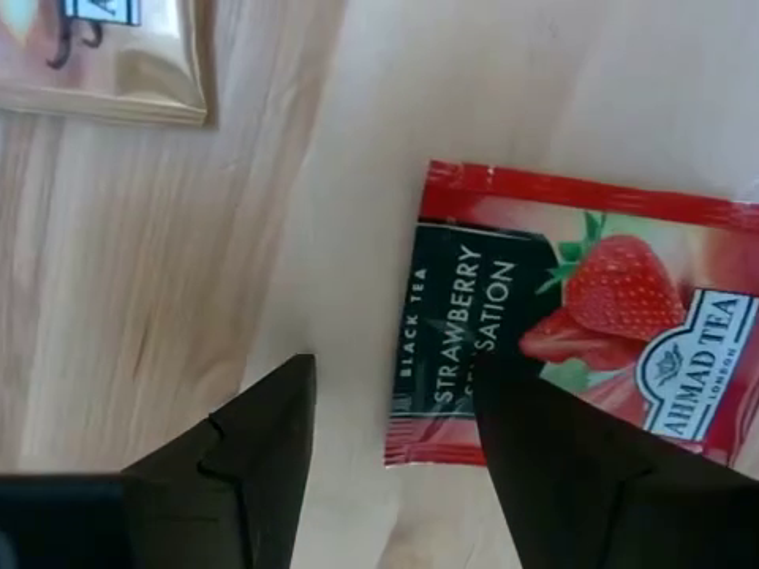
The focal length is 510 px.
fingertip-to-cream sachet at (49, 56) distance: 87 mm
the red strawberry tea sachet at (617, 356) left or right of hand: right
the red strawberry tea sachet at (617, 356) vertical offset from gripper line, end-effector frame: up by 7 mm
